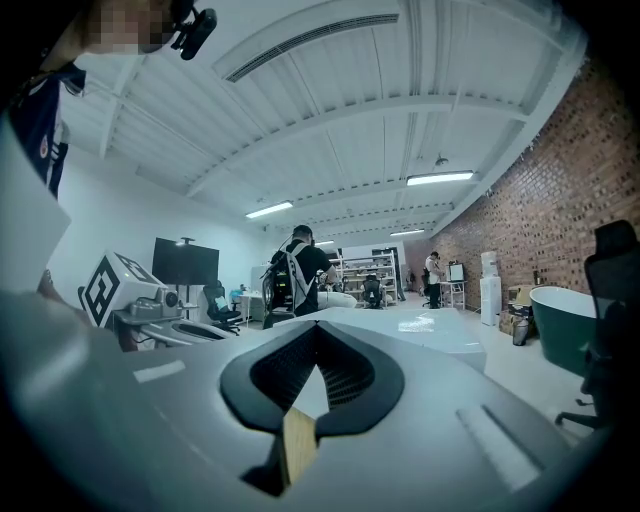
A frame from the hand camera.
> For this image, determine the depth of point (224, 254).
approx. 3.381 metres
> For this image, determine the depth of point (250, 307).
approx. 3.355 metres
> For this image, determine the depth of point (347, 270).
approx. 4.658 metres
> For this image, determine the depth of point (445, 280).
approx. 3.727 metres
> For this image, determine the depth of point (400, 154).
approx. 2.011 metres
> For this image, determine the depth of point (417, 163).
approx. 2.155 metres
